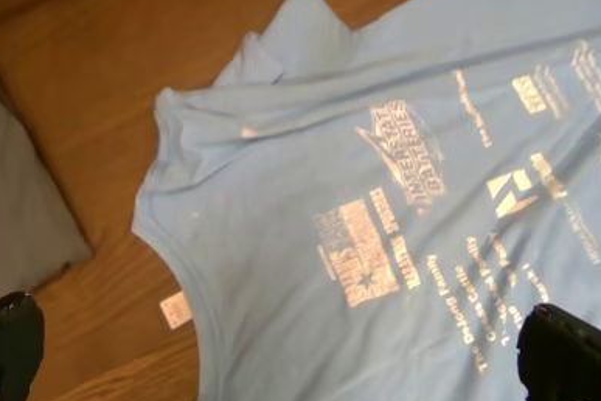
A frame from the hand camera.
Suppose the planner mirrors the frame horizontally. Which side, right or left, holds the T-shirt near x=460, y=163?
[A] left
[B] right

A

To keep a napkin apart from the T-shirt near x=460, y=163, which side of the photo, left or right, should it be placed on?
[A] left
[B] right

A

